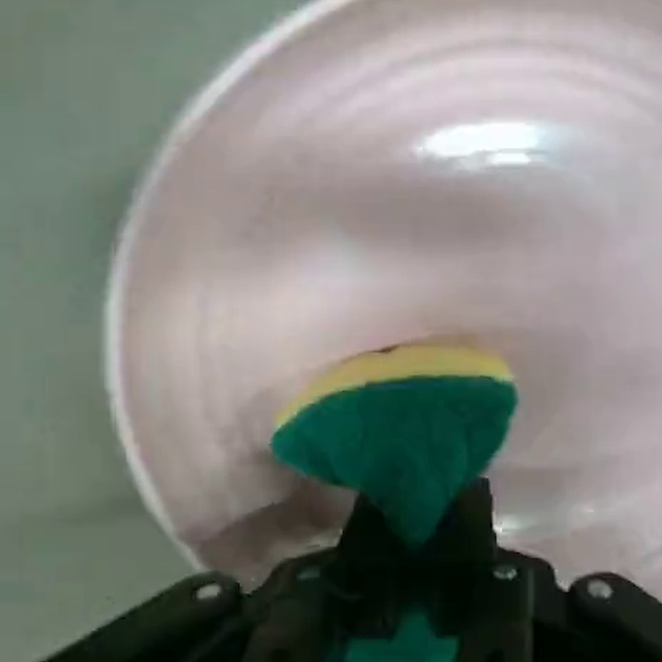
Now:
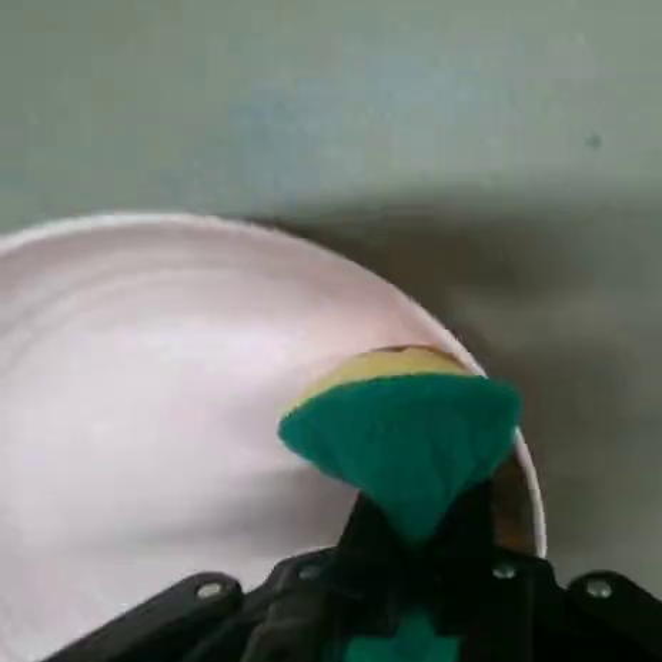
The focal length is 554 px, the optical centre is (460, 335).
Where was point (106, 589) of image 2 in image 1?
hidden
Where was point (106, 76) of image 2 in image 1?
out of view
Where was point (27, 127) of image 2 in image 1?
out of view
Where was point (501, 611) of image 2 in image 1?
on the gripper
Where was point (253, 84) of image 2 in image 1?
out of view
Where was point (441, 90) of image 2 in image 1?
out of view
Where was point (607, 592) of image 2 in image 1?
on the gripper
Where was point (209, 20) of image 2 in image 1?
out of view
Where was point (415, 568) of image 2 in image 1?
on the gripper
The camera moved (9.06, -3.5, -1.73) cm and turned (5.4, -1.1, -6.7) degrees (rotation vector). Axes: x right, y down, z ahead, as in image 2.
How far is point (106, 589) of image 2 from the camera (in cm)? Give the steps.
Same point in image 1: hidden, so can't triangulate
Depth: about 17.8 cm
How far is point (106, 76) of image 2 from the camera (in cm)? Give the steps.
Same point in image 1: out of view, so can't triangulate
Depth: about 14.4 cm
